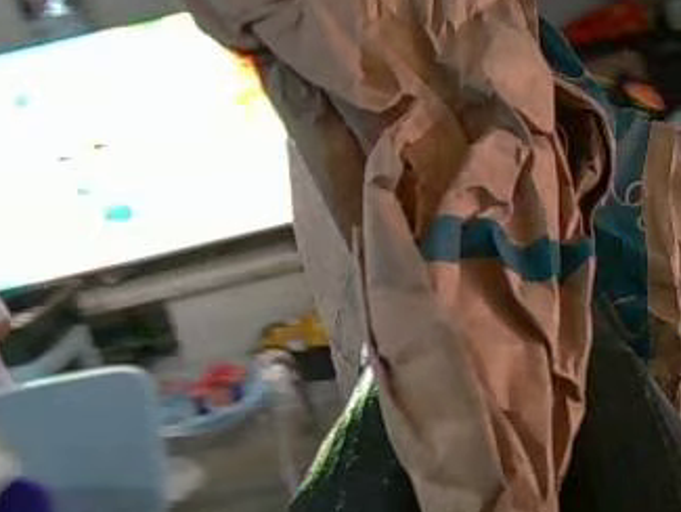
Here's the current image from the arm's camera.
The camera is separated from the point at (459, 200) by 6.8 cm.
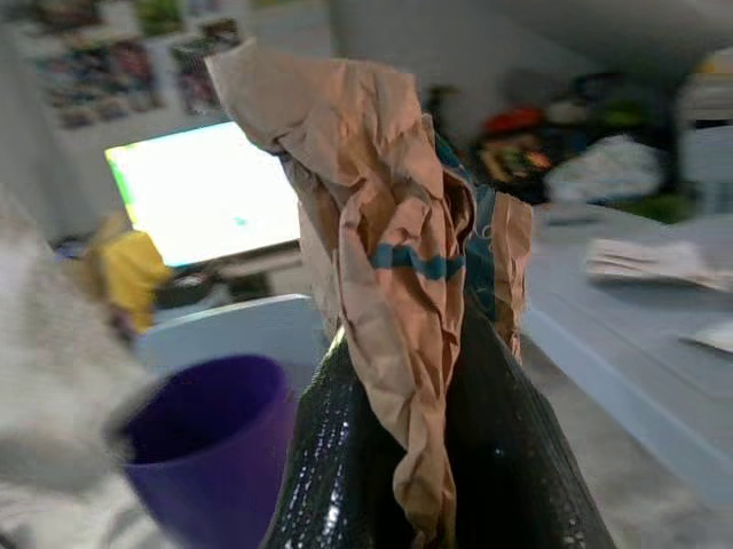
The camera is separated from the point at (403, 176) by 7.4 cm.
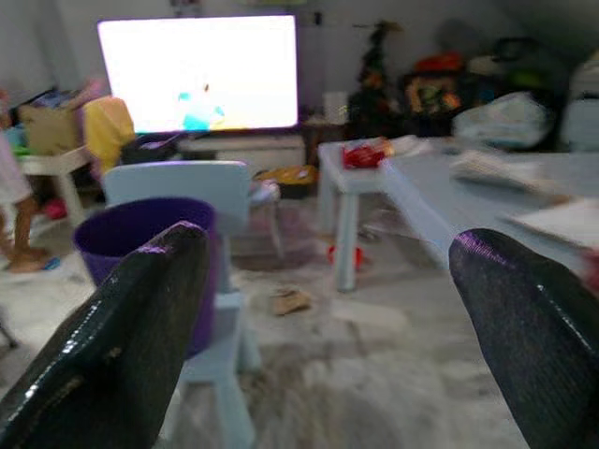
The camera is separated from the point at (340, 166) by 139.4 cm.
